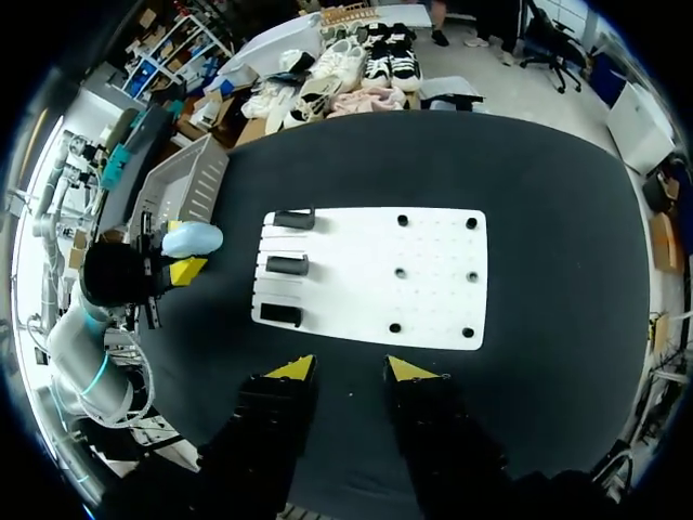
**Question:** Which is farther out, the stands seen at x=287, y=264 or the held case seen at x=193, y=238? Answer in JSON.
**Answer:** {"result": "stands"}

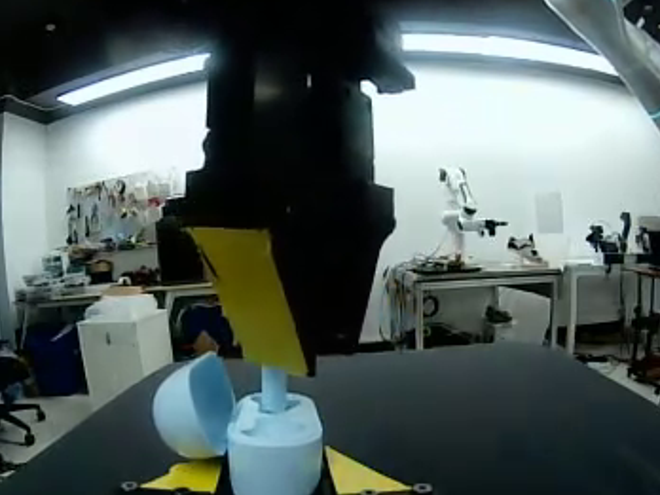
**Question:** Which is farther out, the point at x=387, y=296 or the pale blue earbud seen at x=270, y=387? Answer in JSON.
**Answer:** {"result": "point at x=387, y=296"}

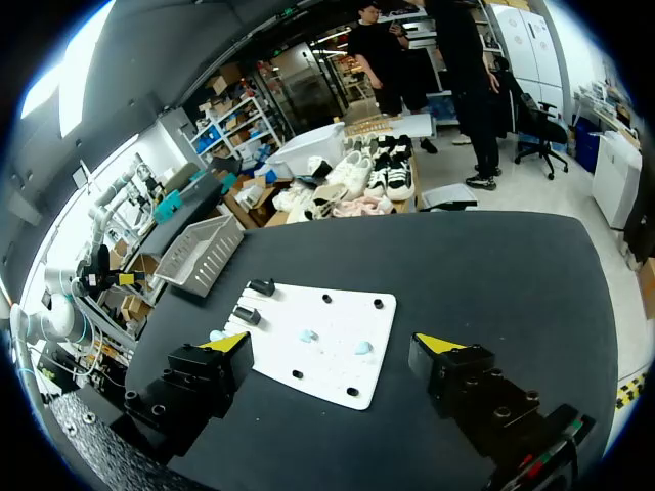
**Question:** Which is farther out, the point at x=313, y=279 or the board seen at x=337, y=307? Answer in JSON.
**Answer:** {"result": "point at x=313, y=279"}

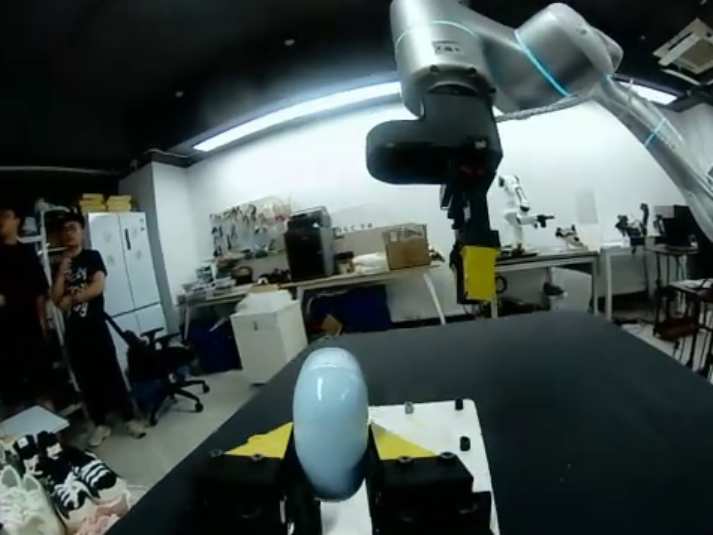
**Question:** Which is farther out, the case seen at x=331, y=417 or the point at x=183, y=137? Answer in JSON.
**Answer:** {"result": "point at x=183, y=137"}

